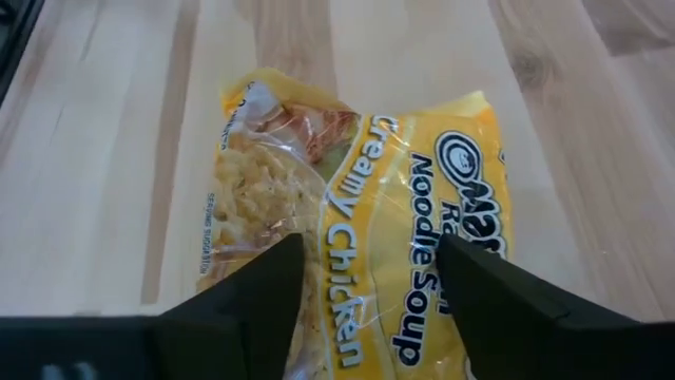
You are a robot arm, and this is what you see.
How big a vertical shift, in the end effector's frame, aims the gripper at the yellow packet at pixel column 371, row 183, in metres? up 0.025
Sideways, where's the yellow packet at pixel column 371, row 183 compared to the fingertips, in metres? left 0.003
